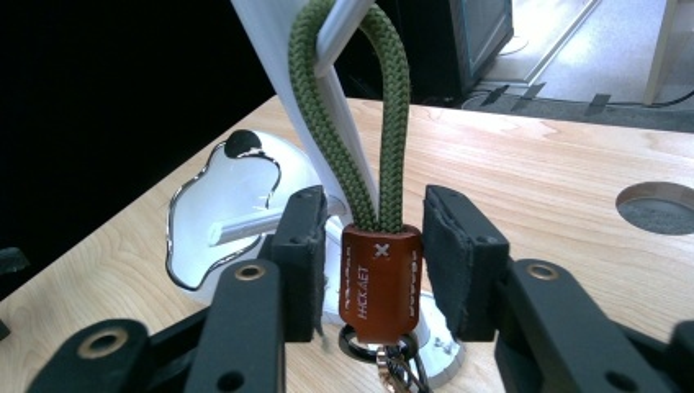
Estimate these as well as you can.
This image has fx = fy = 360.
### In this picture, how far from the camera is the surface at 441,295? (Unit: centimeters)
The camera is 9.0 centimeters from the surface at 441,295.

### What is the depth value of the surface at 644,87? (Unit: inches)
Close to 49.6 inches.

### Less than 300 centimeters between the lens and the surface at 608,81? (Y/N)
Y

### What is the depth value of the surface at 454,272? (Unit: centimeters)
8.2 centimeters, roughly.

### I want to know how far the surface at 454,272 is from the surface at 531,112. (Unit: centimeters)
They're about 150.8 centimeters apart.

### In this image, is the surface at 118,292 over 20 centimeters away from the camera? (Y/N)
Y

